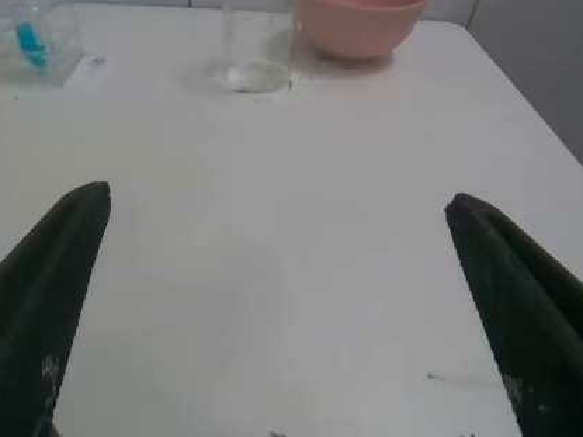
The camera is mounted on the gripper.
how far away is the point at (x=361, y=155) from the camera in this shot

40.4cm.

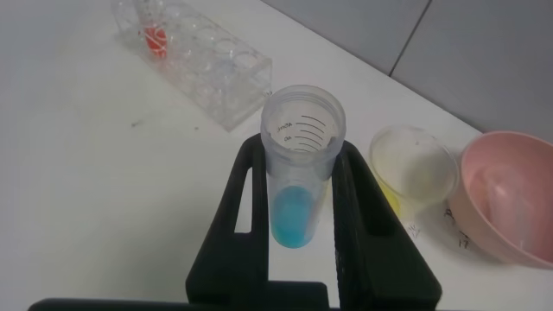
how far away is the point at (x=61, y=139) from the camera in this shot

35.8cm.

